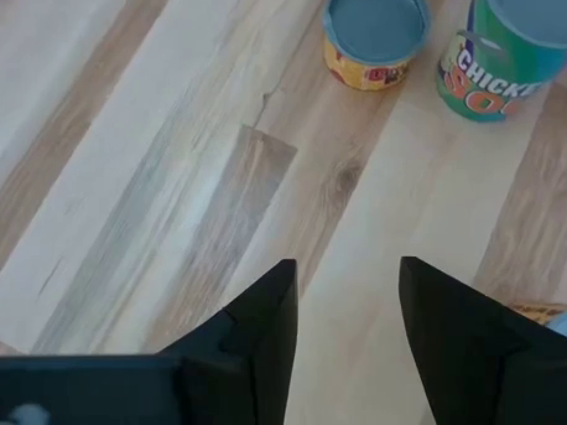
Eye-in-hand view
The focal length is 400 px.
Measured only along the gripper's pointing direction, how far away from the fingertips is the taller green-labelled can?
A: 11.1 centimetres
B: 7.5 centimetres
A
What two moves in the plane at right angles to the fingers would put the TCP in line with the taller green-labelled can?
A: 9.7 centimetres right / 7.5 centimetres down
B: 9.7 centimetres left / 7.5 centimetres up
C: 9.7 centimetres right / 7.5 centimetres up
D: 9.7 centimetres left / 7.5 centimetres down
C
